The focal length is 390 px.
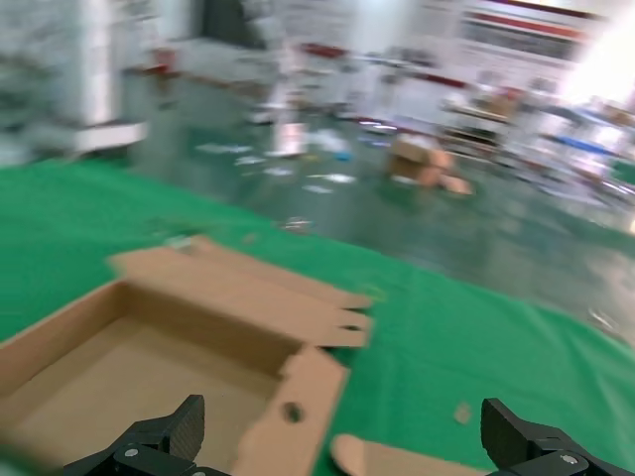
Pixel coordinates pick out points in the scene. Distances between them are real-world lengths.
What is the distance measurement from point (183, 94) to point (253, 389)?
605.8 cm

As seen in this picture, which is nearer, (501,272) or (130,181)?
(130,181)

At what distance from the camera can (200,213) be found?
2.477ft

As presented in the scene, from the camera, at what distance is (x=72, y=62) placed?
2.471 m

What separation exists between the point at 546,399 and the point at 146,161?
10.678ft

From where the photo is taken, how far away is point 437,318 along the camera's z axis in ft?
1.914

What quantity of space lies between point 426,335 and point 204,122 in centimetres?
458.2

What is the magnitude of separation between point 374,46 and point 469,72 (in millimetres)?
1395

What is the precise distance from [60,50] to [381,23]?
14.105ft

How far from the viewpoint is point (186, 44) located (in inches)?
239.80

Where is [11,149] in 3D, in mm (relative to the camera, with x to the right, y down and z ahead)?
(-2059, -610, 2566)

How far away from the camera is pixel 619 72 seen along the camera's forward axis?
14.524 feet

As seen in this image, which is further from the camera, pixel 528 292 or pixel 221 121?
pixel 221 121

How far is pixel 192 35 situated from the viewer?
19.847ft

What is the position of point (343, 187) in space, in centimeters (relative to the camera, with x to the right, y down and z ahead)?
(22.3, -48.6, 359.9)

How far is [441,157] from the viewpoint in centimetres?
393.3

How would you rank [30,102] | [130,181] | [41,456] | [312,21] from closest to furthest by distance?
[41,456], [130,181], [30,102], [312,21]

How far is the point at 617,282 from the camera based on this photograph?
2.876 metres

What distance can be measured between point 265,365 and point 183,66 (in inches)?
268.38

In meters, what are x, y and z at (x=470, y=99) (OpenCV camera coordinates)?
(2.006, -1.872, 5.130)

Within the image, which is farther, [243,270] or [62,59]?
[62,59]

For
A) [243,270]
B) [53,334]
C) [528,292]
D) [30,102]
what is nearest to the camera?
[53,334]

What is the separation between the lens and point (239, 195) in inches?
113.72
